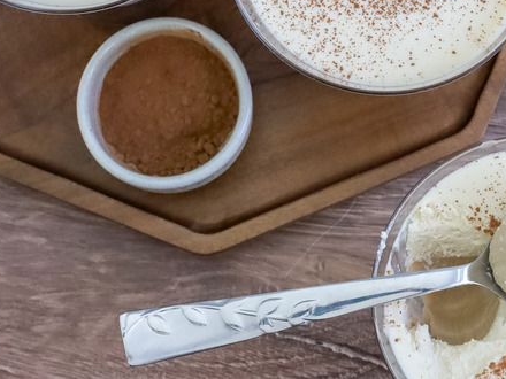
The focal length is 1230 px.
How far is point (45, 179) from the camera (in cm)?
40.2
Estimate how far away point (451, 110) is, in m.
0.414
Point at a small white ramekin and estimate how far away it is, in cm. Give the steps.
Pixel: (94, 95)
Opposite edges: (87, 66), (239, 151)
Size in pixels = √((239 − 87)² + (151 − 66)²) = 174 px
Actual size ≈ 5.6 cm
Depth = focal length × actual size / size in pixels = 1230 × 5.6 / 174 = 39.6 cm
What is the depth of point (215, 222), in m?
0.408
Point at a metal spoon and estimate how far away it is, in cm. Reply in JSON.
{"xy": [331, 302], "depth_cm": 36.3}
